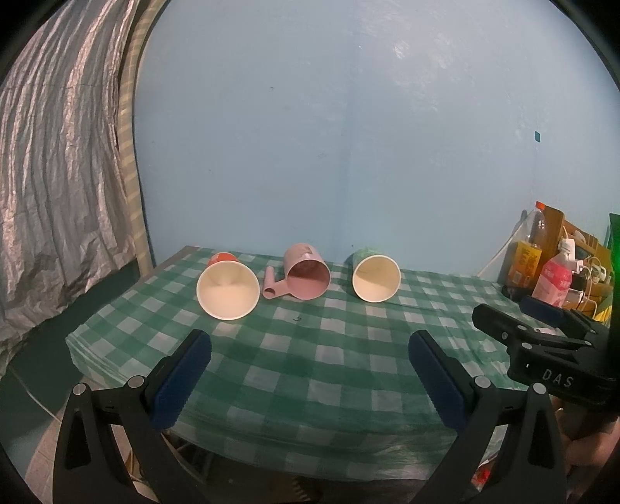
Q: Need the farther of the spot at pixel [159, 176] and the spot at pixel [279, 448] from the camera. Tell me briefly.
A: Farther: the spot at pixel [159, 176]
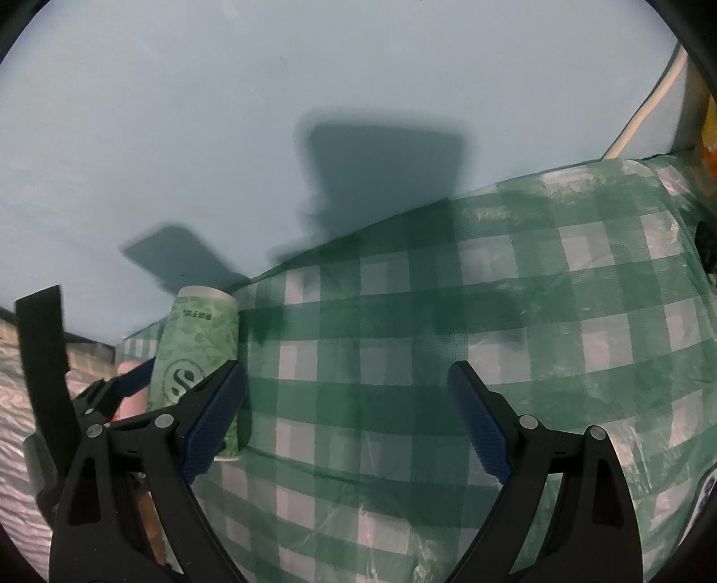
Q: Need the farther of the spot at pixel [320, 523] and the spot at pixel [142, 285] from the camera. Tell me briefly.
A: Farther: the spot at pixel [142, 285]
